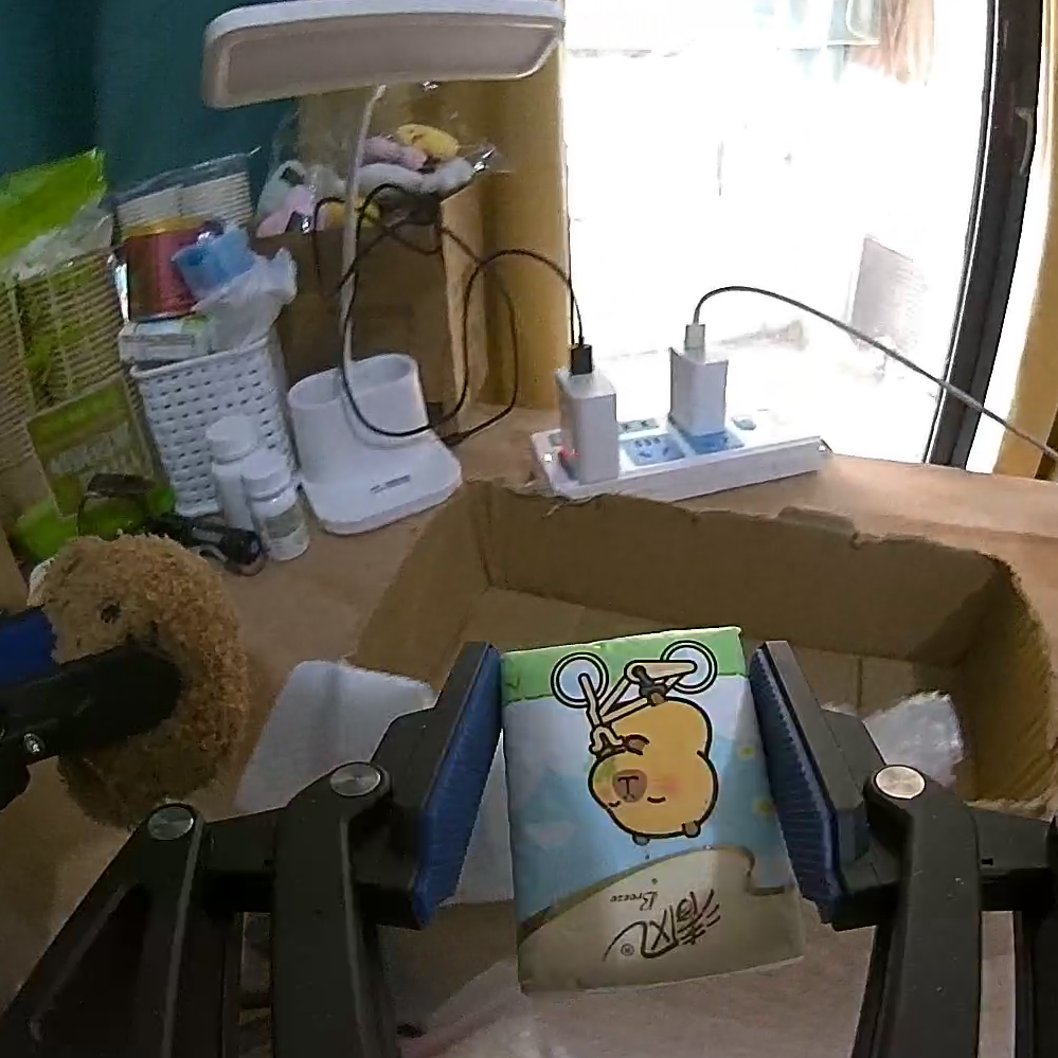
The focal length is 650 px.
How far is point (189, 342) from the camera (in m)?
0.33
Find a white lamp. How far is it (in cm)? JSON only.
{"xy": [366, 478], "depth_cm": 41.0}
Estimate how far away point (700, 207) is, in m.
1.78
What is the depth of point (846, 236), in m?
1.65
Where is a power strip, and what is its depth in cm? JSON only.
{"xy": [666, 464], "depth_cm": 40.2}
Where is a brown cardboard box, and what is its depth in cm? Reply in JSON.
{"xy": [413, 282], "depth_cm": 41.3}
